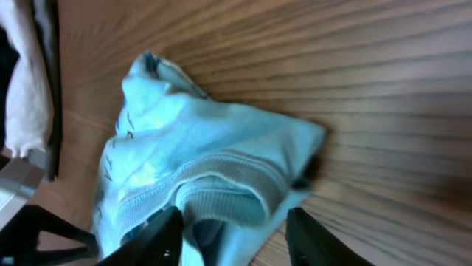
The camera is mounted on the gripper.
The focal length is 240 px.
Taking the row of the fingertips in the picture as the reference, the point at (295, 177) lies above it.
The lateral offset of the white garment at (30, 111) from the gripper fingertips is 13 inches to the left.
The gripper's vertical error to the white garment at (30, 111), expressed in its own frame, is 2 inches down.
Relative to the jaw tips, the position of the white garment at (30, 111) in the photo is higher.
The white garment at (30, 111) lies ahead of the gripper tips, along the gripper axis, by 11 inches.
